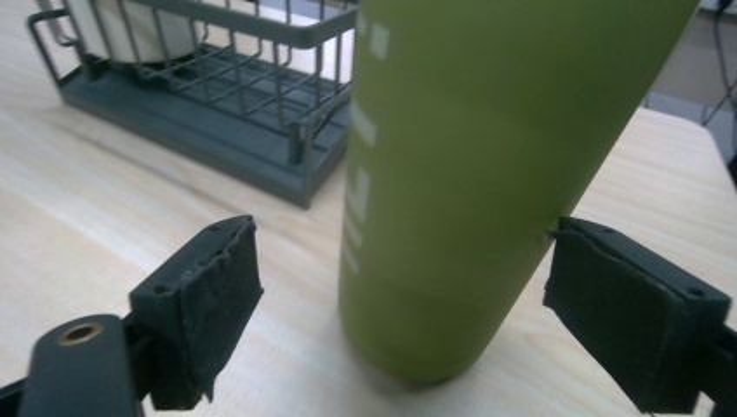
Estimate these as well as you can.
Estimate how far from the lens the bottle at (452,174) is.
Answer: 9.2 cm
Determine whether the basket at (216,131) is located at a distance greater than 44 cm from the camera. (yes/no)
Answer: no
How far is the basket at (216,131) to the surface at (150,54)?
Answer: 6.6 cm
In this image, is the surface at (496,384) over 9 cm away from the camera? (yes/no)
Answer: yes
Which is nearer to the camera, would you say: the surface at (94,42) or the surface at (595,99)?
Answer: the surface at (595,99)
